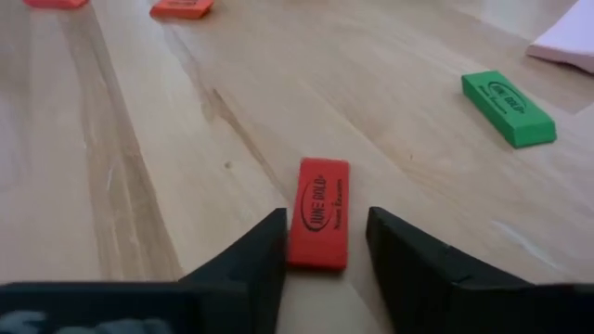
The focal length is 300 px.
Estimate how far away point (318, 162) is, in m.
0.117
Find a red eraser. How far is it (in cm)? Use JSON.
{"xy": [318, 235], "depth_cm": 9.9}
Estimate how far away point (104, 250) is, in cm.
10.2
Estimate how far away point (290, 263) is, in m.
0.095
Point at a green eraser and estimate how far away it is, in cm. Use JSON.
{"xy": [524, 124], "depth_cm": 12.3}
